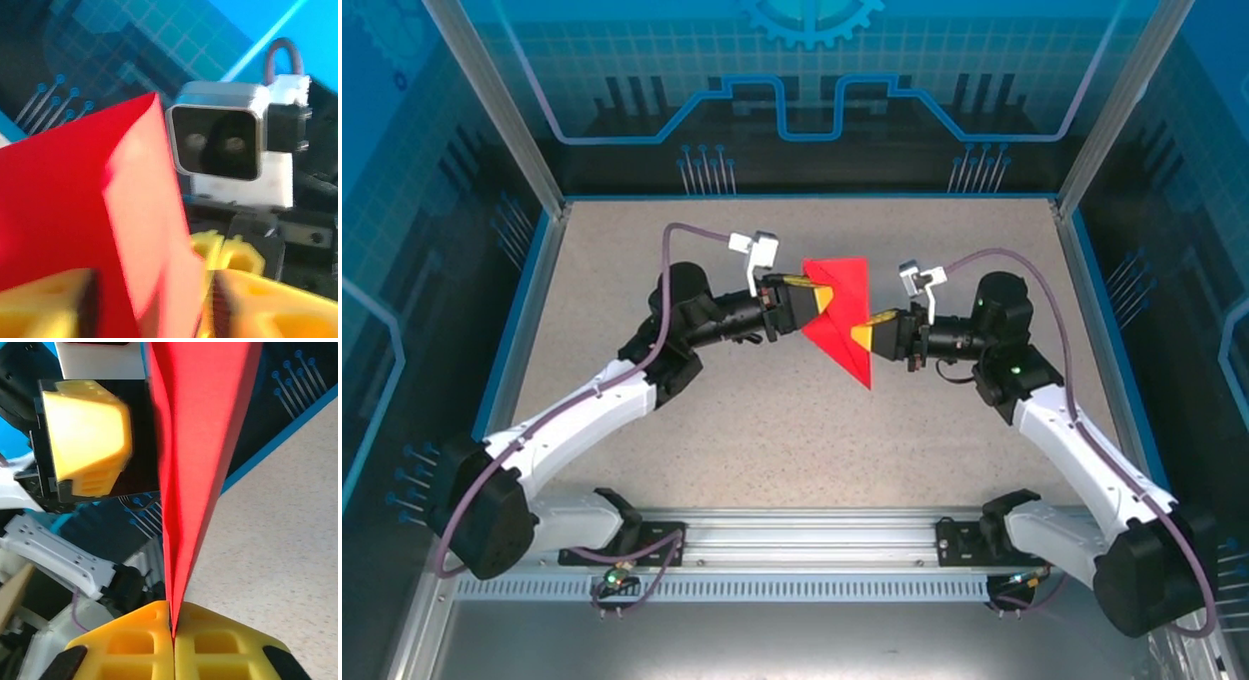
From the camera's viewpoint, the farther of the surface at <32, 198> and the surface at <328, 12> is the surface at <328, 12>.
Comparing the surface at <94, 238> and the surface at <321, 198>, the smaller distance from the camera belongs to the surface at <94, 238>.
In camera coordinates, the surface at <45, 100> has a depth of 73.5 centimetres.
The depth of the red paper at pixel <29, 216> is 9.1 centimetres.
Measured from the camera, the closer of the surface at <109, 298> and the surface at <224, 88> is the surface at <109, 298>.
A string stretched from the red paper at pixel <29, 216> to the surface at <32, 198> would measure 0.4 centimetres.
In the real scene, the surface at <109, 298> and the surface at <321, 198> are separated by 20.0 centimetres, point to point.
